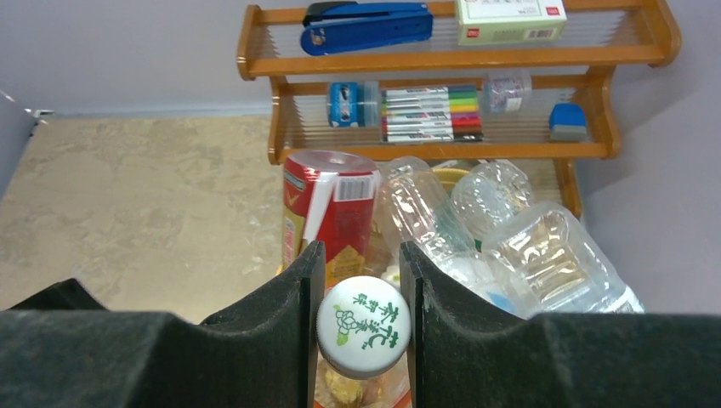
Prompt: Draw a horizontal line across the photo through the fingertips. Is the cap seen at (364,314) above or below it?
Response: below

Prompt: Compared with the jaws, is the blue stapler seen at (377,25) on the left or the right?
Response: right

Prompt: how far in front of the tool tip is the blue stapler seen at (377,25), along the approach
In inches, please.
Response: 13.6 inches

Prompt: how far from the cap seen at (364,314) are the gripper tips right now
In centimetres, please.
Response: 4.7 centimetres

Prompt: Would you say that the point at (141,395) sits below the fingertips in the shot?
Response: yes

